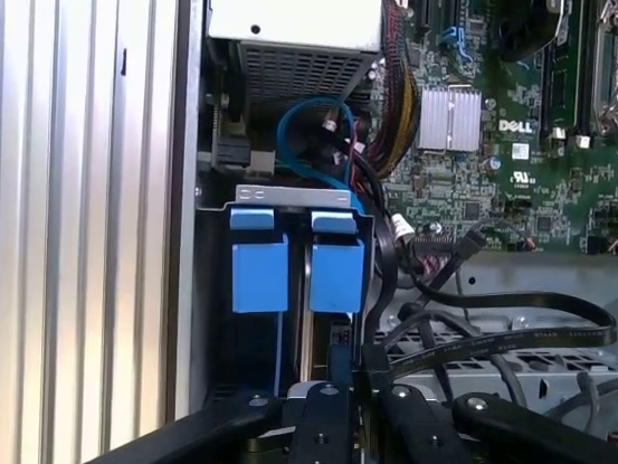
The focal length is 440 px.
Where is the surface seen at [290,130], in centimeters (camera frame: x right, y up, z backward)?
(-1.0, 5.5, -23.9)

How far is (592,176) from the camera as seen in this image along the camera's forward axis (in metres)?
0.325

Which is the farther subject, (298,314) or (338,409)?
(298,314)

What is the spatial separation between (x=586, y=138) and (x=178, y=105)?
0.285 m

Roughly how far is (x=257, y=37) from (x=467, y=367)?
207mm

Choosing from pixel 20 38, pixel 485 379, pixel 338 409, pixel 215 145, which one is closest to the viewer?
pixel 338 409

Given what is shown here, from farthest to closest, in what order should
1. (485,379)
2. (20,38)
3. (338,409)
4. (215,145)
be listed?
(20,38) → (485,379) → (215,145) → (338,409)

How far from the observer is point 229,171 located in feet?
0.653

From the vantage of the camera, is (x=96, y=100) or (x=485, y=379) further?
(x=96, y=100)

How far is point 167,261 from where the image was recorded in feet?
1.044

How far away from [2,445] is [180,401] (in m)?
0.242

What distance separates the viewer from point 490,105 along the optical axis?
0.311 meters

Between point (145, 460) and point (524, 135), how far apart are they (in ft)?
1.049

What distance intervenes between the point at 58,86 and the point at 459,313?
32.9 centimetres

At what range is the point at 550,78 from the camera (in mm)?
309

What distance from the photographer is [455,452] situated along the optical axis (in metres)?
0.084

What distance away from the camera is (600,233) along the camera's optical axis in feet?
1.082

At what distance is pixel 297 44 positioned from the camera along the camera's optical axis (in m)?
0.155

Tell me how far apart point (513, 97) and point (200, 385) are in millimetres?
282

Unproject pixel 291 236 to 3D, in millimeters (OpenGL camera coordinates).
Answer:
(-7, -2, -175)

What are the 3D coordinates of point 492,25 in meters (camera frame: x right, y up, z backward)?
(0.131, 0.148, -0.308)

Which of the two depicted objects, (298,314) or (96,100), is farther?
(96,100)

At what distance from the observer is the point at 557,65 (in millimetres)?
303
